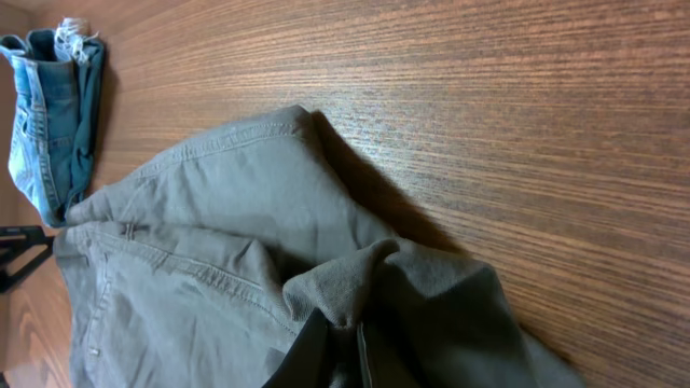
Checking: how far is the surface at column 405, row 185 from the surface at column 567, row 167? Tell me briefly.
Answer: 2.6 inches or so.
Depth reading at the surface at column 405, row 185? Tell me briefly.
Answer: It's about 6.7 inches away.
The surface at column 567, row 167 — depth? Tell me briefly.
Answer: Depth: 5.1 inches.
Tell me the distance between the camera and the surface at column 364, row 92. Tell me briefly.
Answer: I'd say 7.3 inches.
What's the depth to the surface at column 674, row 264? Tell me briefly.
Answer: It's 4.4 inches away.
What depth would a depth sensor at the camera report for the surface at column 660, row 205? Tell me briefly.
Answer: Around 4.5 inches.
